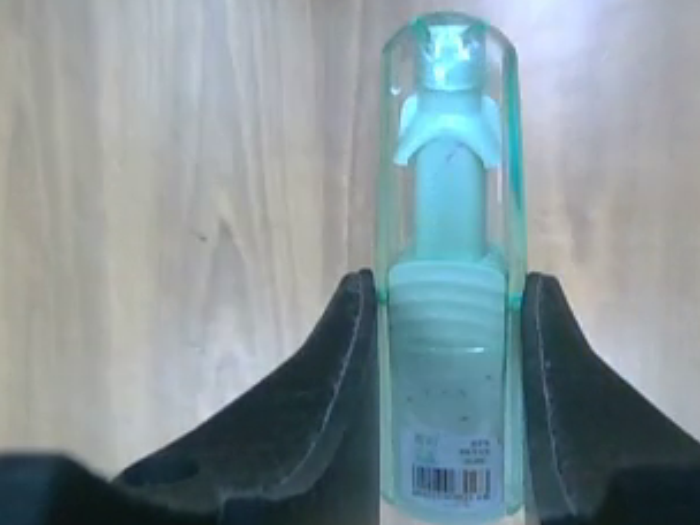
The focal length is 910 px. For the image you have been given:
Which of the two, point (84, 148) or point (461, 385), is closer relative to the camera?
point (461, 385)

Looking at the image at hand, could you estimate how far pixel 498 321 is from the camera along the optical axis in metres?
0.136

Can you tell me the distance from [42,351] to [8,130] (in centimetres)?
8.2

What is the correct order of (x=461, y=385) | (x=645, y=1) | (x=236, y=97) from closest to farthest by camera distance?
(x=461, y=385) → (x=645, y=1) → (x=236, y=97)

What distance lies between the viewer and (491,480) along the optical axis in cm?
13.6

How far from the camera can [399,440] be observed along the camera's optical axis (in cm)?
13.8

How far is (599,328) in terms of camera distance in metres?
0.322

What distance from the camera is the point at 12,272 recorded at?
35.3 cm

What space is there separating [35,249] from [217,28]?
10.4cm

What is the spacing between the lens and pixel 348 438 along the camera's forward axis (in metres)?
0.103

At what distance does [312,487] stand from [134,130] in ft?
0.905

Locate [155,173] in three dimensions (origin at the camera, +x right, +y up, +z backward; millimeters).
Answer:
(-69, 33, -342)

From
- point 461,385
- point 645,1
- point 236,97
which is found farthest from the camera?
point 236,97

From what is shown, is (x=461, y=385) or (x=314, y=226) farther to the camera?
(x=314, y=226)

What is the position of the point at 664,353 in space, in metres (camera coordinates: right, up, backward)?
(0.114, -0.033, -0.319)

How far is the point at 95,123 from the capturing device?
344 mm

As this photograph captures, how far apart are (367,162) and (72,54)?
0.115 meters

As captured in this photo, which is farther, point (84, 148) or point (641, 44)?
point (84, 148)

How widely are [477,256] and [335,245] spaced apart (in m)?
0.193

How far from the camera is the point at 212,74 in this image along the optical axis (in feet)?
1.102

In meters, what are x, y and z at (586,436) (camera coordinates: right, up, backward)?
(0.022, -0.016, -0.082)

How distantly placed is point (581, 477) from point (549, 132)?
261mm

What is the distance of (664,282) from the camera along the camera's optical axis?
1.040ft
